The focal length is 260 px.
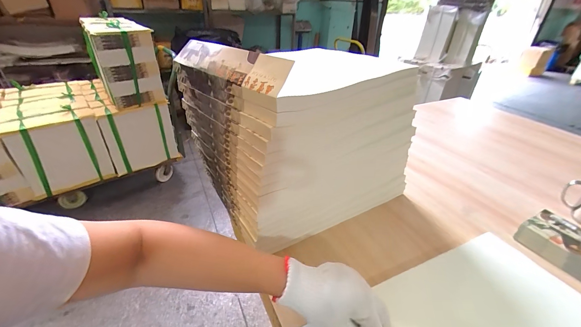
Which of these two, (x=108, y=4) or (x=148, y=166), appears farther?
(x=108, y=4)

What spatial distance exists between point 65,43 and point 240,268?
8.511 feet

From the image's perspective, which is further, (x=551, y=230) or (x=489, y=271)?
(x=551, y=230)

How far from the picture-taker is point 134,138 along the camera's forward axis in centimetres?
155.3

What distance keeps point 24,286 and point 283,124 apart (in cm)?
27.2

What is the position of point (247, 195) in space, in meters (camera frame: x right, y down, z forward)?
(-0.062, 0.047, 0.383)

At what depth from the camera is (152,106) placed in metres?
1.55

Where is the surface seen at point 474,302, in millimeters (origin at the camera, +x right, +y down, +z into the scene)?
(263, 199, 375)

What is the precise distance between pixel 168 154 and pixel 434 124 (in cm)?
154.2

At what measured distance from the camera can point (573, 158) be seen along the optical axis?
77.1 centimetres

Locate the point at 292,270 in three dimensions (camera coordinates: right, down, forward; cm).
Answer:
(0.2, 12.6, 30.9)

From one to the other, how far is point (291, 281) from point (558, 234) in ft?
1.68

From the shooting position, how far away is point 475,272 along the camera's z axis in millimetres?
414

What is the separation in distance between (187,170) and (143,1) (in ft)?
4.65

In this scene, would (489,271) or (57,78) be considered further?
(57,78)

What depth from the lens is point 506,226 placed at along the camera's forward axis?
54.0cm

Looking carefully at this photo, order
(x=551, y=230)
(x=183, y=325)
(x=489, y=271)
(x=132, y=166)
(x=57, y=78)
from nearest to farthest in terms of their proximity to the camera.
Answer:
(x=489, y=271) → (x=551, y=230) → (x=183, y=325) → (x=132, y=166) → (x=57, y=78)

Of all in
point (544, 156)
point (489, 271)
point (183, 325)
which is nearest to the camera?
point (489, 271)

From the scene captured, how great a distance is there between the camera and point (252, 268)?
0.30 metres

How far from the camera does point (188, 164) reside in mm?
2148

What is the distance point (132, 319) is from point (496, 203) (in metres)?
1.40

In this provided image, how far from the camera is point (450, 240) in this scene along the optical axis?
19.64 inches

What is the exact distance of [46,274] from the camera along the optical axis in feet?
0.74
